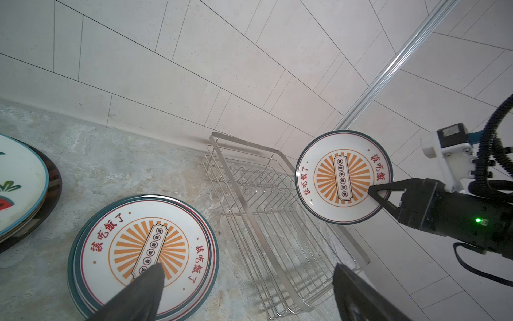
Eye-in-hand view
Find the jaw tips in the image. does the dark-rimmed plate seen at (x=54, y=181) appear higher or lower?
Higher

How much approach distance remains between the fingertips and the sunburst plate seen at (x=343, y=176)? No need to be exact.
26 centimetres

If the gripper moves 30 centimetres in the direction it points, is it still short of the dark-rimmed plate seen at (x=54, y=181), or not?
No

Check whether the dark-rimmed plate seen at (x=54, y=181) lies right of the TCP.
No

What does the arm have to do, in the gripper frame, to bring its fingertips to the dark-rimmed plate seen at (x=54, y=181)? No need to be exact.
29 centimetres to the left, 4 centimetres down, 17 centimetres forward

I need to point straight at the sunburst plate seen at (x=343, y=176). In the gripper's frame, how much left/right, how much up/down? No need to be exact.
20 centimetres to the right, 9 centimetres down

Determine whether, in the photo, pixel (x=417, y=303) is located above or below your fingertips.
Below

